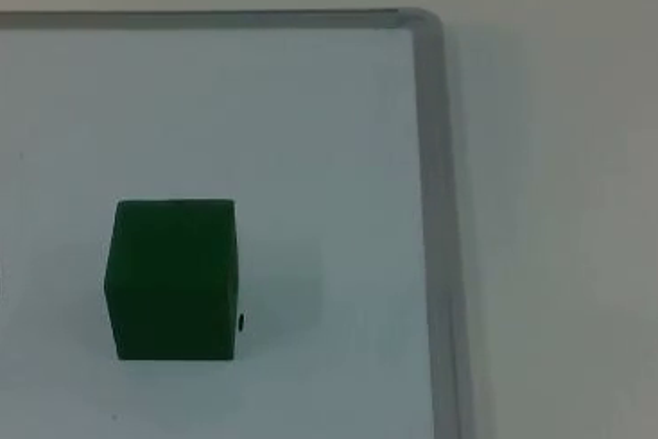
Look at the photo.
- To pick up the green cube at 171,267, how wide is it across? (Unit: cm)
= 5.2
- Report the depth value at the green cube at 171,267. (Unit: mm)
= 426
